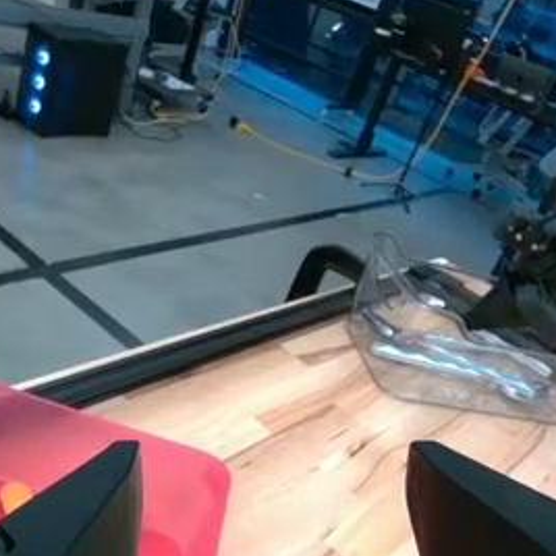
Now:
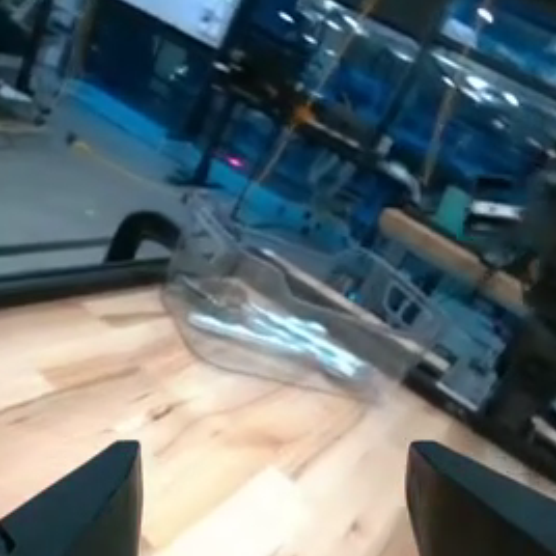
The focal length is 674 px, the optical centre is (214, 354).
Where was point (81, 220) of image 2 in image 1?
[250, 205]
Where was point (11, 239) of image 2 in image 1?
[185, 230]
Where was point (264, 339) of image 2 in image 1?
[443, 365]
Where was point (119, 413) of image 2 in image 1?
[322, 452]
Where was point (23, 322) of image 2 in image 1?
[236, 370]
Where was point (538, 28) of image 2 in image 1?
out of view
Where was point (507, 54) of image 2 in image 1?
out of view
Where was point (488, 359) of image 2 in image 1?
out of view
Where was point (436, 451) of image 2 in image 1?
on the gripper
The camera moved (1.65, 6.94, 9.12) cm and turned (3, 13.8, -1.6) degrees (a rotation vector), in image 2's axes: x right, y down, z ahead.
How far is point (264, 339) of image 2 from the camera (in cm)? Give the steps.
Match in image 1: (443, 365)
Lens distortion: small
Without the rotation = (443, 365) rotated by (-3, -13.8, 1.6) degrees = (272, 403)
Disparity in y = 403 - 339 = 64 px
Pixels from centre = 403 - 354 = 49 px
Depth = (focal length * move down - pixels from centre * move ahead) / disparity = (674 * 6.94 - 49 * 9.12) / 64 = (4677.56 - 446.88) / 64 = 4230.68 / 64 = 66.1 cm
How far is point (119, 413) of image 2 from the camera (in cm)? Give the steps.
Match in image 1: (322, 452)
Lens distortion: small
Without the rotation = (322, 452) rotated by (-3, -13.8, 1.6) degrees = (156, 488)
Disparity in y = 488 - 413 = 75 px
Pixels from centre = 488 - 354 = 134 px
Depth = (focal length * move down - pixels from centre * move ahead) / disparity = (674 * 6.94 - 134 * 9.12) / 75 = (4677.56 - 1222.08) / 75 = 3455.48 / 75 = 46.1 cm
